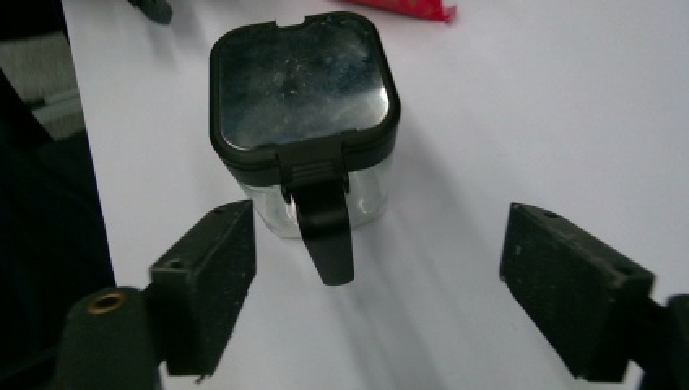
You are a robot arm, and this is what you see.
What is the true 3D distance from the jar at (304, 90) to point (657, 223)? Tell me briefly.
8.3 inches or so.
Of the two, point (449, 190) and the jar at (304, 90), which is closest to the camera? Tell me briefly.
The jar at (304, 90) is in front.
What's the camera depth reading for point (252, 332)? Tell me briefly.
About 7.3 inches.
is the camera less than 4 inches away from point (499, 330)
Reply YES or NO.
NO.
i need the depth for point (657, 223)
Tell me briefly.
Maybe 7.8 inches.
